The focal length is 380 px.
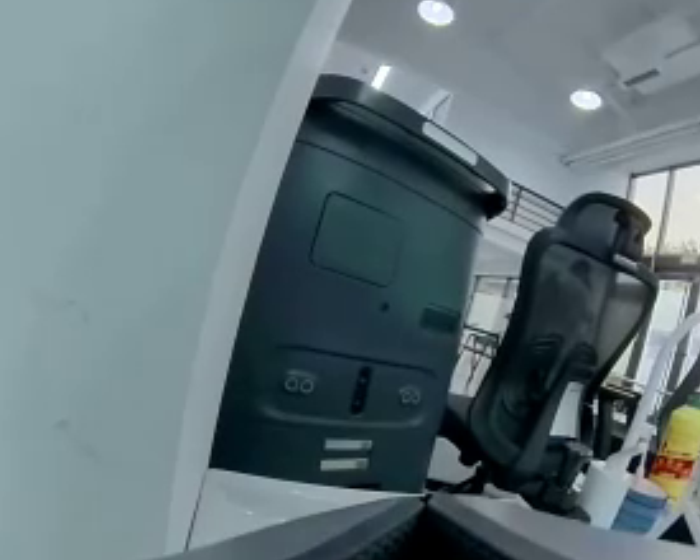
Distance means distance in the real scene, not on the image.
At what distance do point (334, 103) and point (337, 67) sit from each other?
6.527 meters

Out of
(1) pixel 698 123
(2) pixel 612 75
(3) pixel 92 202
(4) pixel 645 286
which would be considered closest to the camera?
(3) pixel 92 202

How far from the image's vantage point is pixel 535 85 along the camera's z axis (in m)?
5.693

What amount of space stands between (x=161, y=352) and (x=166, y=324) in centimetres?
1.3

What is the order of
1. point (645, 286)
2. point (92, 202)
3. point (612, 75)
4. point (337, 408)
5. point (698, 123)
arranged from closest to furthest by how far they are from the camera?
point (92, 202) < point (337, 408) < point (645, 286) < point (698, 123) < point (612, 75)

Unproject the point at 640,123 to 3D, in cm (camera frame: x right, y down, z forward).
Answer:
(468.8, -276.7, 506.6)

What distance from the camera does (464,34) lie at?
527.0 cm

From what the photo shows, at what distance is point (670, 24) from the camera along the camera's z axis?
10.767ft

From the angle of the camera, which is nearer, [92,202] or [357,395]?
[92,202]

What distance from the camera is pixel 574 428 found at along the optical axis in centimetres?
87.3

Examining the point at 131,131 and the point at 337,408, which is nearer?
the point at 131,131

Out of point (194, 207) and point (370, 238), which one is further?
point (370, 238)

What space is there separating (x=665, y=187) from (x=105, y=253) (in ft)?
24.345

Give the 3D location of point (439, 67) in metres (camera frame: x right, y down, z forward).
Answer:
(1.429, -3.740, 6.163)

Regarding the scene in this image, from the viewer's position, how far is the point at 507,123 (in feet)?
21.146

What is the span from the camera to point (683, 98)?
4.127 m

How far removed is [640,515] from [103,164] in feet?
1.961

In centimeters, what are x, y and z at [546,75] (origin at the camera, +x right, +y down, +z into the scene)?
(304.8, -344.2, 537.8)

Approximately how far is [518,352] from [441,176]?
51.0 centimetres

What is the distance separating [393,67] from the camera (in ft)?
19.890

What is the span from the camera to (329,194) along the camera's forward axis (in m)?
0.613

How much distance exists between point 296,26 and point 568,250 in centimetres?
88.9

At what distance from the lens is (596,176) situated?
6376 millimetres
